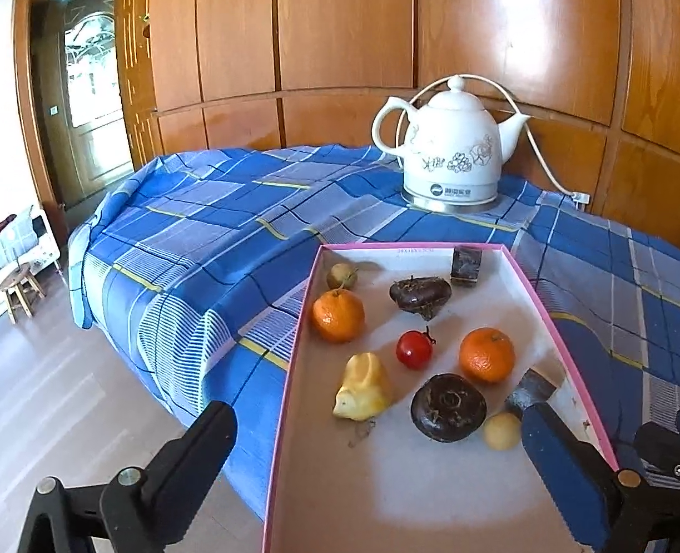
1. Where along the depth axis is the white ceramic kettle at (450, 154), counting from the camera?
about 420 millimetres
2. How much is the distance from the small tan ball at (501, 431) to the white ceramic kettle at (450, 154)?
about 364 millimetres
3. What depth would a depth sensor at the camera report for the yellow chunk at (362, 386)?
about 189 millimetres
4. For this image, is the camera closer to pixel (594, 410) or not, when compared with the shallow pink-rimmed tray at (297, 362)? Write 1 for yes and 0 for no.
1
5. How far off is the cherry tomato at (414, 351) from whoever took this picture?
about 224 millimetres
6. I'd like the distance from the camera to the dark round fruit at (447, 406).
about 178 millimetres
